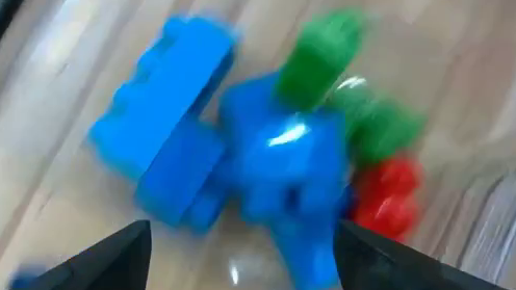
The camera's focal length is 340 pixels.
At its longest, the blue block at (183, 67) measures roughly 5.0 in.
The camera depth at the small green studded plastic brick at (329, 42) is 7.1 in.
The blue block at (183, 67) lies at roughly 9.5 in from the camera.
